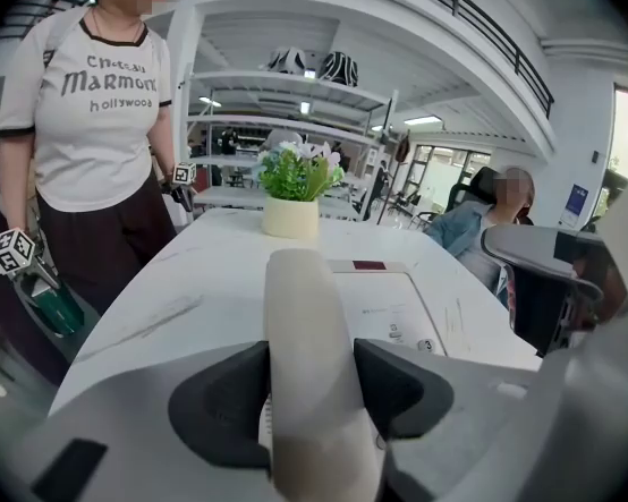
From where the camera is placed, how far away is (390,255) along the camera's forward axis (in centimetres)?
36.0

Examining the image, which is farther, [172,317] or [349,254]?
[349,254]

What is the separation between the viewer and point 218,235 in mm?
309

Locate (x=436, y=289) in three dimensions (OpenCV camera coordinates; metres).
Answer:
(0.233, 0.072, 0.280)

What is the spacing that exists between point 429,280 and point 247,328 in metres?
0.329

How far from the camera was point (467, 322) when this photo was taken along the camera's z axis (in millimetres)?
212

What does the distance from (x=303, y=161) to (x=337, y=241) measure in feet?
0.583

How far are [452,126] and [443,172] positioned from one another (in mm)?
1383

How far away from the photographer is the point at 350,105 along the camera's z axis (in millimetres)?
1613

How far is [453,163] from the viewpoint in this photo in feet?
11.739

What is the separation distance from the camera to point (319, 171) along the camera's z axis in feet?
0.967

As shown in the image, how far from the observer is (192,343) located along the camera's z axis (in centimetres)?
13.4

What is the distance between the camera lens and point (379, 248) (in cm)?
38.0

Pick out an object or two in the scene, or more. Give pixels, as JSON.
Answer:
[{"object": "curved black balcony rail", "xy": [463, 10]}]

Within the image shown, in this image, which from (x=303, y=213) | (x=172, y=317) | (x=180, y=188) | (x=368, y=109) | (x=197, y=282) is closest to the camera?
(x=172, y=317)

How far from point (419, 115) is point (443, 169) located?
190.4cm

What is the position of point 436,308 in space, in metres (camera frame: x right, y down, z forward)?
(0.199, 0.093, 0.234)

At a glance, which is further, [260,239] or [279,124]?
[279,124]
